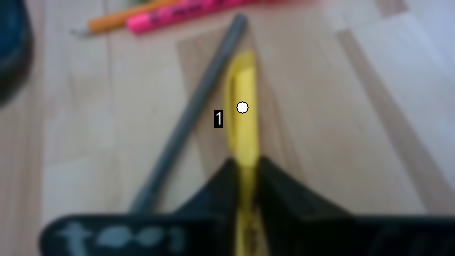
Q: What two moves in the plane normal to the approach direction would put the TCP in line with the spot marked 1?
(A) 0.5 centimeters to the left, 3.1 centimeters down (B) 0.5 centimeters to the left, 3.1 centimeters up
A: B
